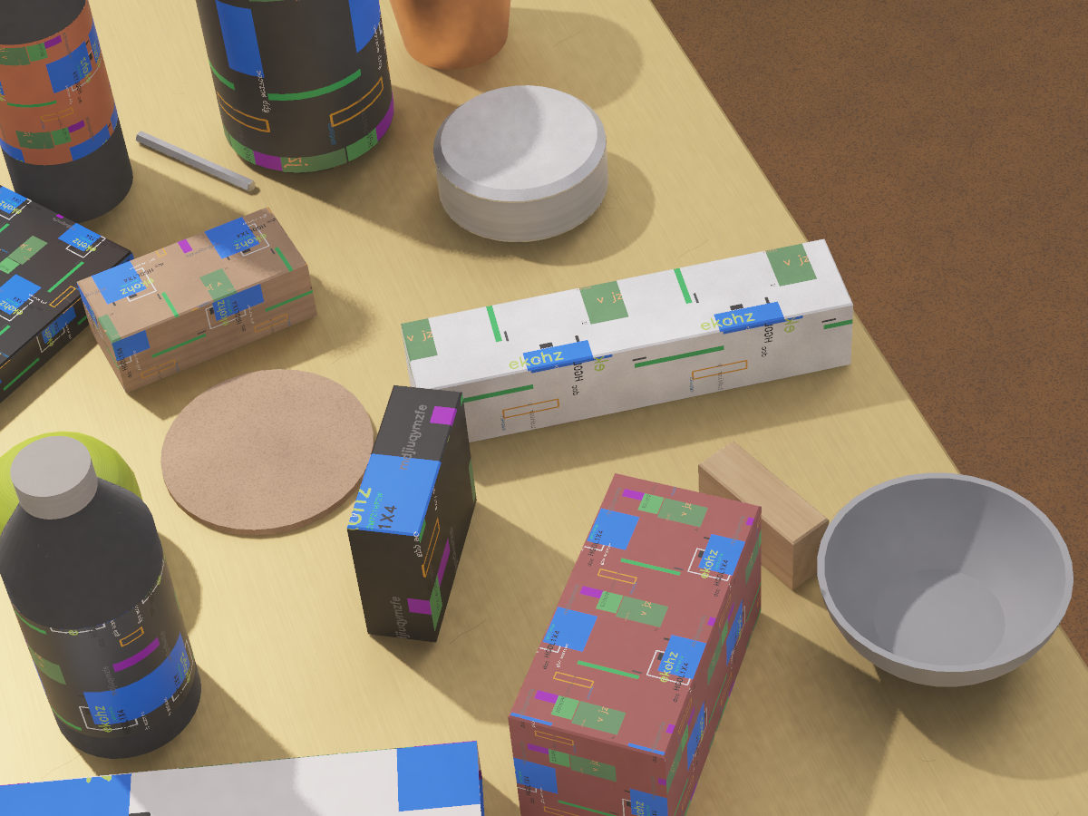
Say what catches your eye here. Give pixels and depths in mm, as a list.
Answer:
- bottle (96, 605): 893 mm

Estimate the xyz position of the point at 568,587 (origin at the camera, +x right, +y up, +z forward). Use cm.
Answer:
(0.9, -7.0, 92.1)

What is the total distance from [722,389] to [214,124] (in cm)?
32.6

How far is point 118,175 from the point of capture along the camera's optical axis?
46.65 inches

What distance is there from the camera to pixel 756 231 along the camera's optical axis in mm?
1150

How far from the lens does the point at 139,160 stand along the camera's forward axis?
121.5 centimetres

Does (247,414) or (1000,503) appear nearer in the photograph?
(1000,503)

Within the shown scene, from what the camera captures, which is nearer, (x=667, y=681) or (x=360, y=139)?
(x=667, y=681)

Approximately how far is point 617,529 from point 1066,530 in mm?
1261

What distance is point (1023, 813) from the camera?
92.0 cm

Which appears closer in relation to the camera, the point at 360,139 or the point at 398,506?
the point at 398,506

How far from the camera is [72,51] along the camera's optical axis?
1118 mm

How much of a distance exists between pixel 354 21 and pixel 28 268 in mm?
198

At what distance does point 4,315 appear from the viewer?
111.7 centimetres

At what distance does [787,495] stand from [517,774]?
17.5 centimetres

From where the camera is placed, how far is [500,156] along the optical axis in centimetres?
114.7

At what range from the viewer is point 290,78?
1.147m

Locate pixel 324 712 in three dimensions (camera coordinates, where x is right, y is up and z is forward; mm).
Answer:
(-91, -126, 975)
